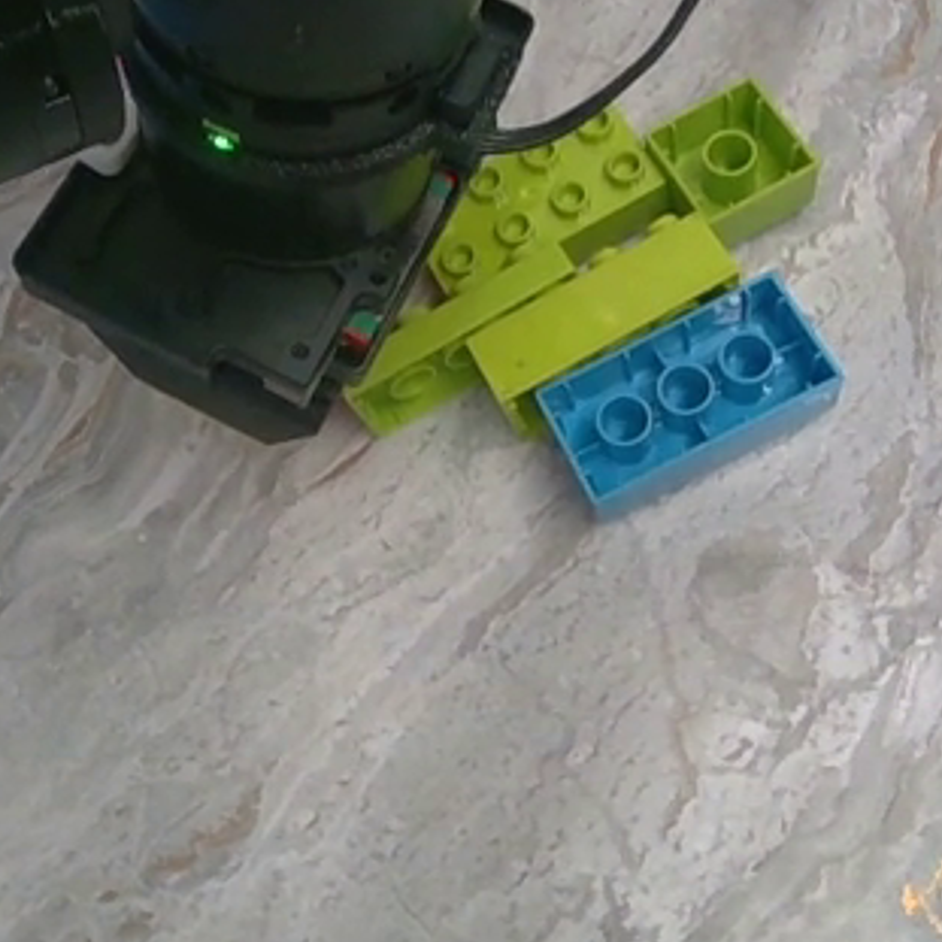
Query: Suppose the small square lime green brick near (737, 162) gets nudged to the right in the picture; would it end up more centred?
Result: no
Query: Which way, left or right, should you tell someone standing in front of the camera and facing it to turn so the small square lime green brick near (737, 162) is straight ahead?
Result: left
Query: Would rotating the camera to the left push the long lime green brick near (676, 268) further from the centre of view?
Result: yes
